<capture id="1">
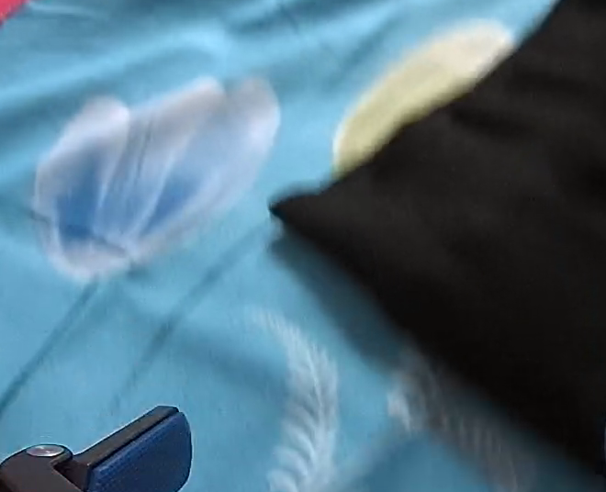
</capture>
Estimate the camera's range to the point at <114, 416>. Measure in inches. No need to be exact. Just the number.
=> 7
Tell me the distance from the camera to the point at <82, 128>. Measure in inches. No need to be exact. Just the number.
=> 12
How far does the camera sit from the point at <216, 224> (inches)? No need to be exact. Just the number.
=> 9
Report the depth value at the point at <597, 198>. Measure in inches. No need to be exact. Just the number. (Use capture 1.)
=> 8
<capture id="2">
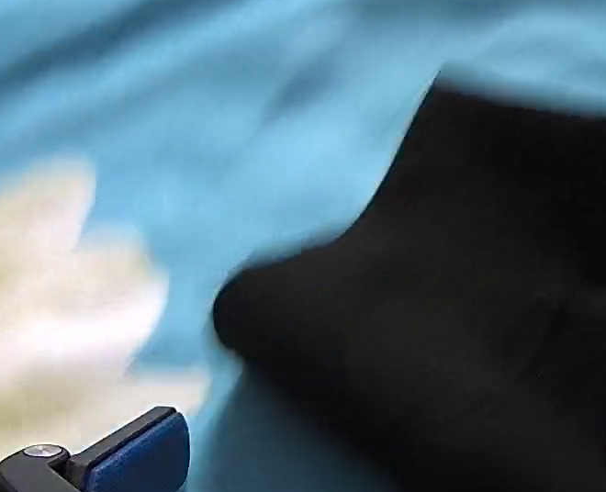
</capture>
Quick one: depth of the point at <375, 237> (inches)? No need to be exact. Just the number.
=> 7
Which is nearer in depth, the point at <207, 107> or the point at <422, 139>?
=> point at <422, 139>
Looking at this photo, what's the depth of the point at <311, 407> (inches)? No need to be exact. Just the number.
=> 6
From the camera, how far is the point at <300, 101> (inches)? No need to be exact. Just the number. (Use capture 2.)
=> 9
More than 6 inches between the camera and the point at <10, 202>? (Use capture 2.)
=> yes
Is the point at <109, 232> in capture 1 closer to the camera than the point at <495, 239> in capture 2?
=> no
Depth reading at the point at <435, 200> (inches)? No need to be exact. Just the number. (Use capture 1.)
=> 8
